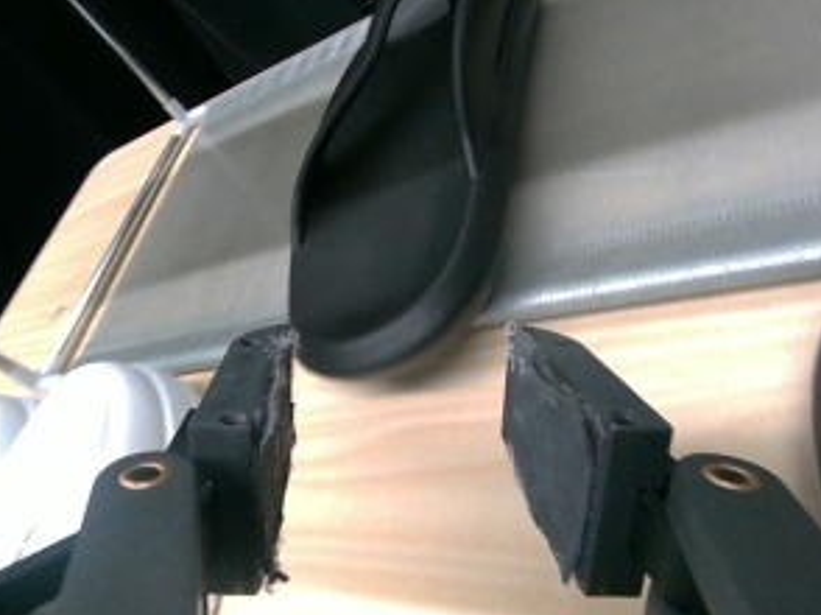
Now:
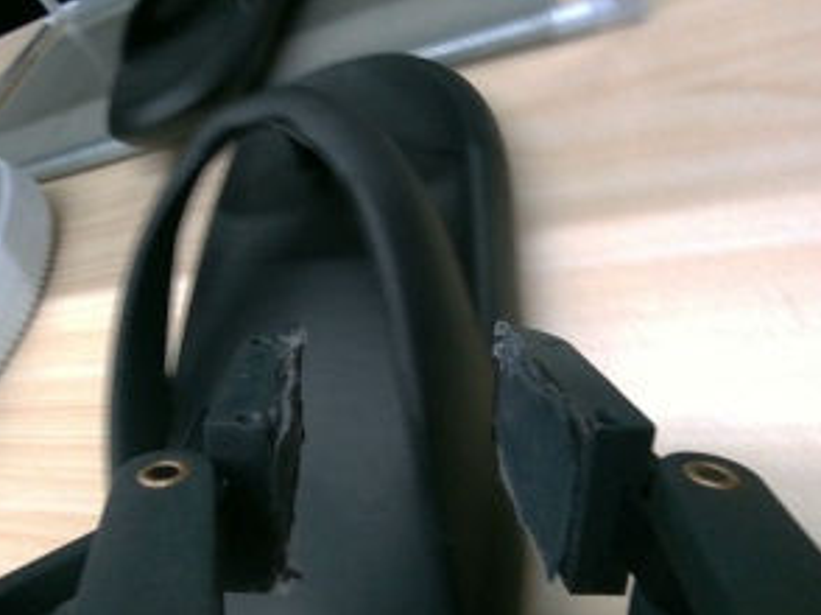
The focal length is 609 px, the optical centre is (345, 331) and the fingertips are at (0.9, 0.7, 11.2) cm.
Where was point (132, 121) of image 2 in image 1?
[341, 360]
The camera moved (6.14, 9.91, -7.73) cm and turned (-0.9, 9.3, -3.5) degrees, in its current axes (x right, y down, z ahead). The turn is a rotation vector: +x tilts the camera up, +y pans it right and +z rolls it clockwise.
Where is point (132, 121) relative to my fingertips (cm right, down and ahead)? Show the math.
Match in image 1: (341, 360)
Lens distortion: small
With the camera's turn undone = (341, 360) rotated by (0.9, -9.3, 3.5) degrees = (240, 347)
Parallax in y = 347 - 121 = 226 px
Pixels from centre = 347 - 331 = 16 px
Depth = (focal length × move down - pixels from centre × move ahead) / parallax = (609 × 9.91 - 16 × (-7.73)) / 226 = (6035.19 - (-123.68)) / 226 = 6158.87 / 226 = 27.3 cm
Right of the camera = (x - centre x) × depth / focal length = (132 - 345) × 27.3 / 609 = -9.5 cm
Down from the camera = (y - centre y) × depth / focal length = (121 - 331) × 27.3 / 609 = -9.4 cm
From the fingertips = (right, down, depth) - fingertips = (-9.5, -9.4, 27.3) - (0.9, 0.7, 11.2) = (-10.4, -10.1, 16.1) cm
Between the fingers? no
